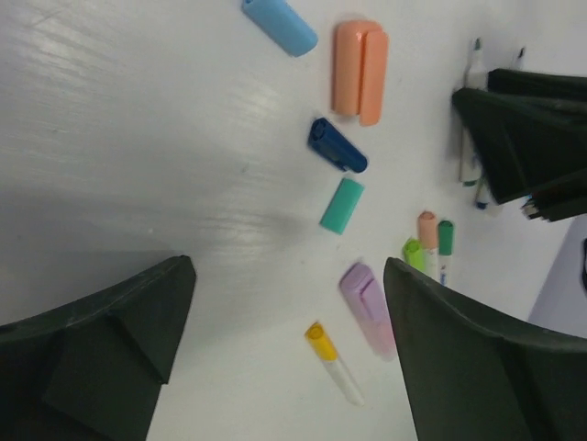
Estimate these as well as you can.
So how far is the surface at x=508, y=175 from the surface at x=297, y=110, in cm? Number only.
15.2
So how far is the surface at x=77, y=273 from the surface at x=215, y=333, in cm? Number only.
7.4
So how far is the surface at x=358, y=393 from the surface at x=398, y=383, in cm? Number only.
9.2
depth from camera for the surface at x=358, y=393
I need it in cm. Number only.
28.7
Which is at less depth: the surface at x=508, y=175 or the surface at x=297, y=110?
surface at x=297, y=110
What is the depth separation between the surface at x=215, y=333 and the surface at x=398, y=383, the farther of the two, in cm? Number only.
18.2
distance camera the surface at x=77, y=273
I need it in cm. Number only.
12.5
